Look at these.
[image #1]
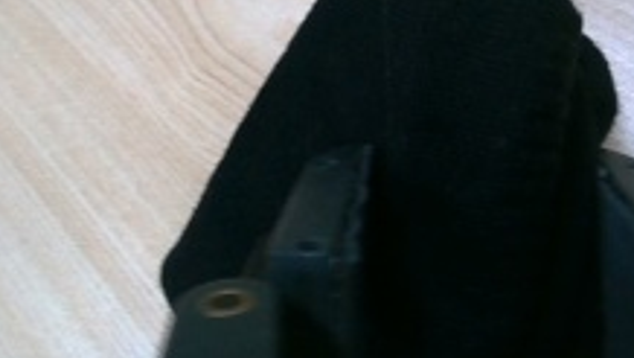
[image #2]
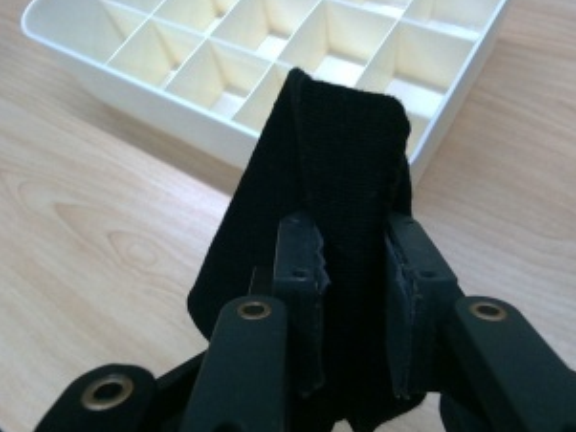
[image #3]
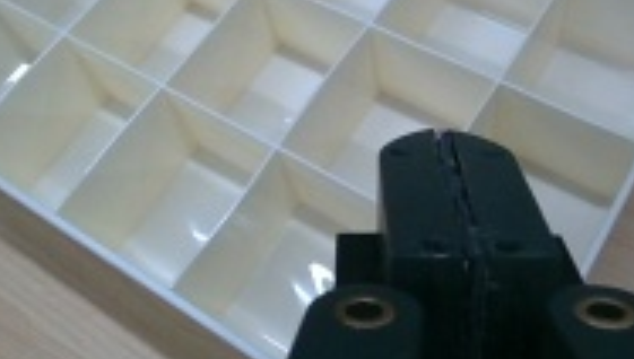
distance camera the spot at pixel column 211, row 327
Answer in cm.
About 21.5 centimetres.
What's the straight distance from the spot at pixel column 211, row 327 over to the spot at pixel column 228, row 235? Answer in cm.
Somewhere around 6.0 centimetres.
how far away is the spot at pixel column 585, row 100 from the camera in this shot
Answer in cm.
Maybe 30.8 centimetres.
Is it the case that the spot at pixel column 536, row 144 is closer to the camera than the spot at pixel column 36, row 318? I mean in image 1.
Yep.
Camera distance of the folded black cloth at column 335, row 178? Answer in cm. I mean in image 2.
Its depth is about 9.5 centimetres.
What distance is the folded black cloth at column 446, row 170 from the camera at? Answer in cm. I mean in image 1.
Roughly 9.2 centimetres.
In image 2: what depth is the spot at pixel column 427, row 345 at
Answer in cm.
Maybe 7.4 centimetres.
